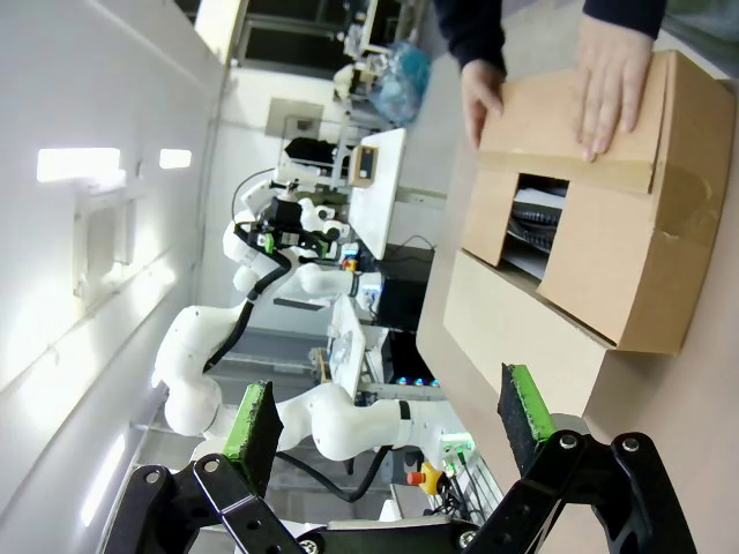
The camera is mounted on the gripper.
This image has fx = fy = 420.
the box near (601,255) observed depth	1.0 feet
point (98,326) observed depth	9.0 feet
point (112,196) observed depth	9.0 feet
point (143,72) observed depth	9.2 feet
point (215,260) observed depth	20.0 feet
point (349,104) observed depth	16.8 feet
